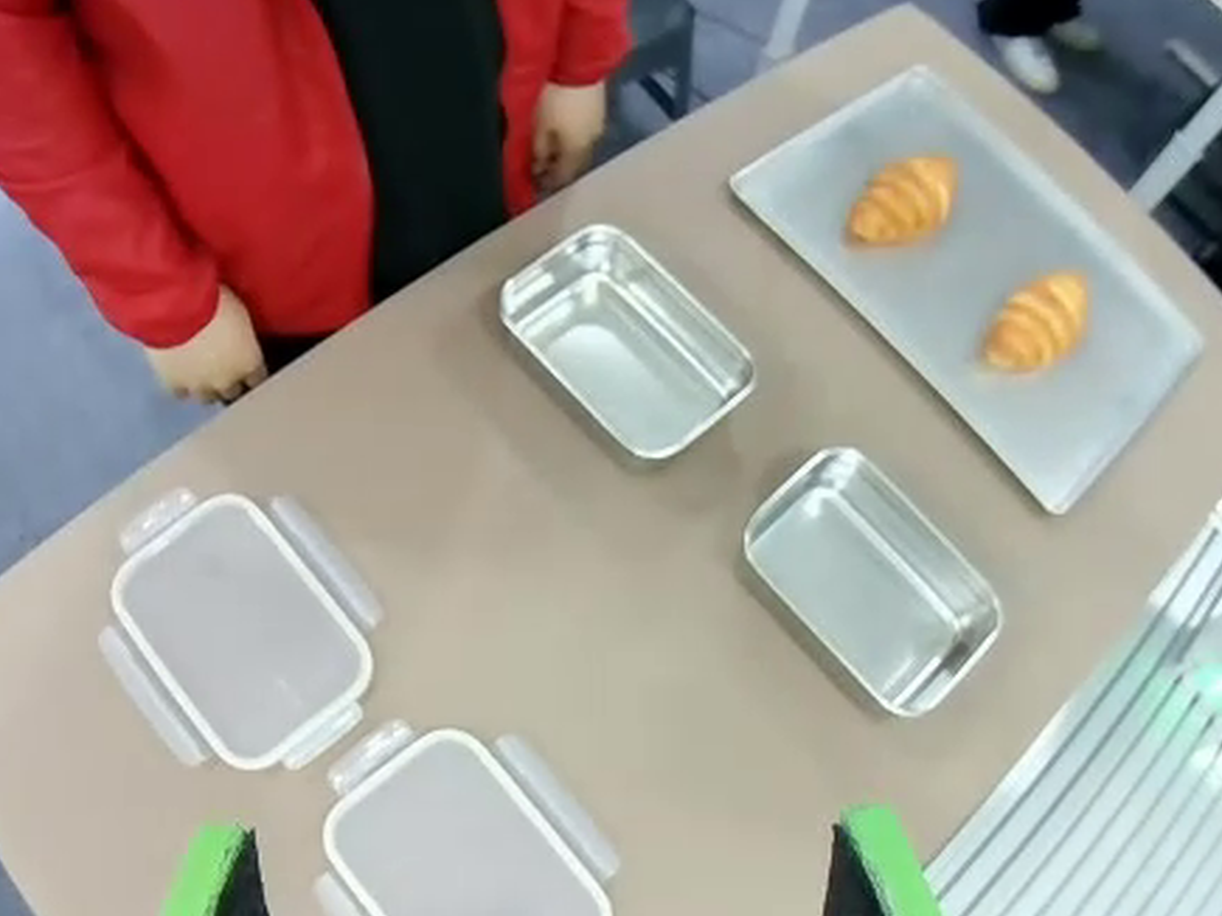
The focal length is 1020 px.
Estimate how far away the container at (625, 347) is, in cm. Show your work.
True size ≈ 18.5 cm
Edges: (539, 260), (708, 429)
Apparent size = √((708 - 539)² + (429 - 260)²) = 239 px
Depth = focal length × true size / apparent size = 1020 × 18.5 / 239 = 79.0 cm
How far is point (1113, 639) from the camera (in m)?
0.756
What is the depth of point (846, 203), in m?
0.868
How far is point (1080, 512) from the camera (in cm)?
79.0
